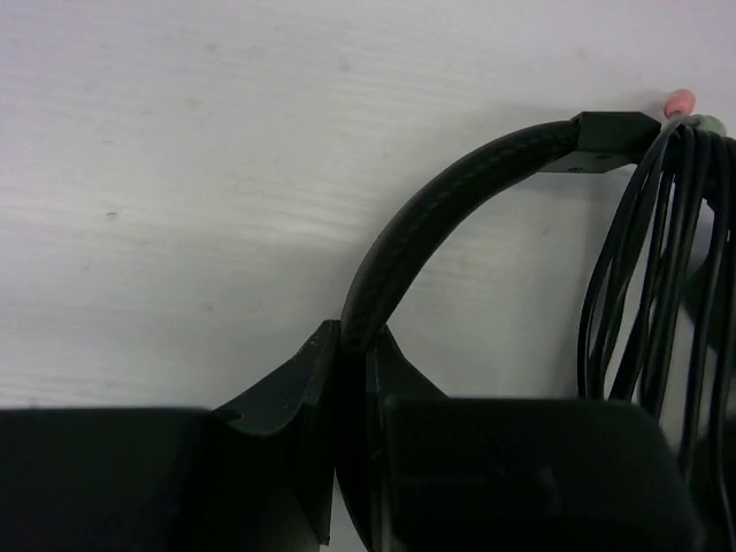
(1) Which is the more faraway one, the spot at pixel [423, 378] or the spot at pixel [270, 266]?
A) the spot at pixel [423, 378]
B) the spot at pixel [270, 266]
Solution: B) the spot at pixel [270, 266]
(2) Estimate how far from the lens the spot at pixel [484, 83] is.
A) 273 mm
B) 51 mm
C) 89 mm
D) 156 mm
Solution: D) 156 mm
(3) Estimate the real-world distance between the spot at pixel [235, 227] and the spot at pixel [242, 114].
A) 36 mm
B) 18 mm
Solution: A) 36 mm
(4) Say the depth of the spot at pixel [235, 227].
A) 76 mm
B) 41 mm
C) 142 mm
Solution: C) 142 mm
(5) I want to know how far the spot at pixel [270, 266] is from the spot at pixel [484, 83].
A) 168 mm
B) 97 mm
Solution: B) 97 mm
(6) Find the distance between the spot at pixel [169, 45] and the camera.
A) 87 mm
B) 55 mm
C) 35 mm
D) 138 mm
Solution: D) 138 mm
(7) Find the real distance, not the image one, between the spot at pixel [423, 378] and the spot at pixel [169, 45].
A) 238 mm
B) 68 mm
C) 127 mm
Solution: C) 127 mm
